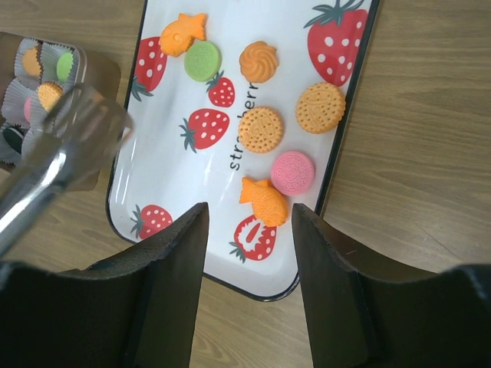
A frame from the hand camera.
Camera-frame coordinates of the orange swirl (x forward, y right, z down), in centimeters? 30.3, 0.9, -12.7
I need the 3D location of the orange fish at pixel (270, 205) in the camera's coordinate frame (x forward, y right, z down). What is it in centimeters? 29.3, 2.1, 1.9
